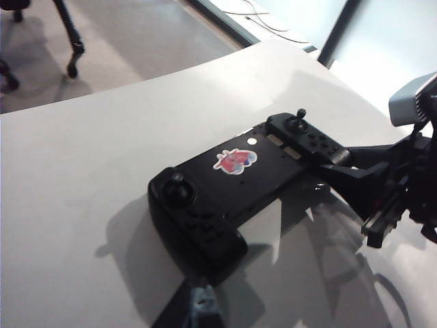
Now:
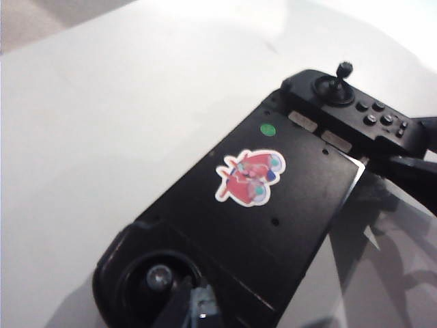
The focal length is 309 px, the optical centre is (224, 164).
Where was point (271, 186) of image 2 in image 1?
[245, 167]
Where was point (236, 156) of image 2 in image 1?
[230, 151]
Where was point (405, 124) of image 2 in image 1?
[337, 148]
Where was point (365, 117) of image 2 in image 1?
[312, 141]
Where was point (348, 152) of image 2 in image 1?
[298, 159]
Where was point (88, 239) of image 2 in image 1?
[146, 179]
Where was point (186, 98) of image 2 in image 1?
[211, 122]
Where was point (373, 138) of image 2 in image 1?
[313, 152]
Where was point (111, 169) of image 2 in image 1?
[163, 150]
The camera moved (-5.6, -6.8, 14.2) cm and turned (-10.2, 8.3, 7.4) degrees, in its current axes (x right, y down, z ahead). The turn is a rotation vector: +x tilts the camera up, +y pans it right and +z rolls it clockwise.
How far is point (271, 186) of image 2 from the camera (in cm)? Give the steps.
Match in image 1: (245, 167)
Lens distortion: small
Without the rotation = (245, 167) rotated by (10.2, -8.3, -7.4) degrees = (197, 112)
Disparity in x = 197 - 271 = -74 px
Pixels from centre = 197 - 224 = -27 px
Depth = (focal length * move right - pixels from centre * move ahead) / disparity = (309 * (-5.6) - (-27) * 14.2) / (-74) = (-1730.4 - (-383.4)) / (-74) = -1347 / (-74) = 18.2 cm
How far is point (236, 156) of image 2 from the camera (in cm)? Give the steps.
Match in image 1: (230, 151)
Lens distortion: small
Without the rotation = (230, 151) rotated by (10.2, -8.3, -7.4) degrees = (179, 97)
Disparity in y = 97 - 156 = -59 px
Pixels from centre = 97 - 164 = -67 px
Depth = (focal length * move down - pixels from centre * move ahead) / disparity = (309 * (-6.8) - (-67) * 14.2) / (-59) = (-2101.2 - (-951.4)) / (-59) = -1149.8 / (-59) = 19.5 cm
